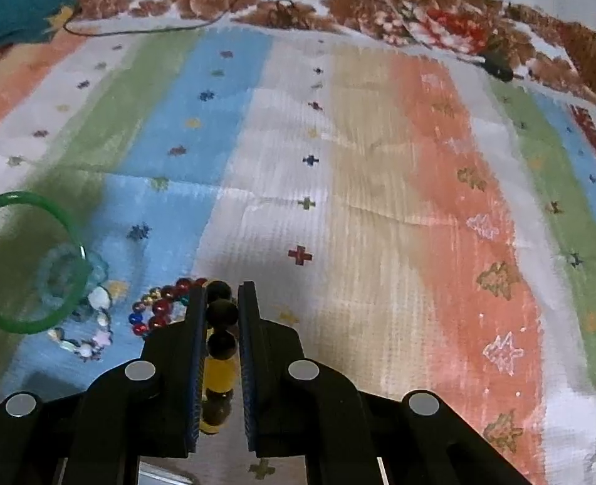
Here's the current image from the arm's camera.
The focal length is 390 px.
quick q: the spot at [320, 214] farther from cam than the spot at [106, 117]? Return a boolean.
false
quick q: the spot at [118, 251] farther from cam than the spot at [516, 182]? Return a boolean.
false
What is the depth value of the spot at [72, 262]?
29.1 cm
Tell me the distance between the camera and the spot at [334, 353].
27.4 cm
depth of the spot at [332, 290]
30.6 cm
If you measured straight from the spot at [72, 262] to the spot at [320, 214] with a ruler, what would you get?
22.5 cm
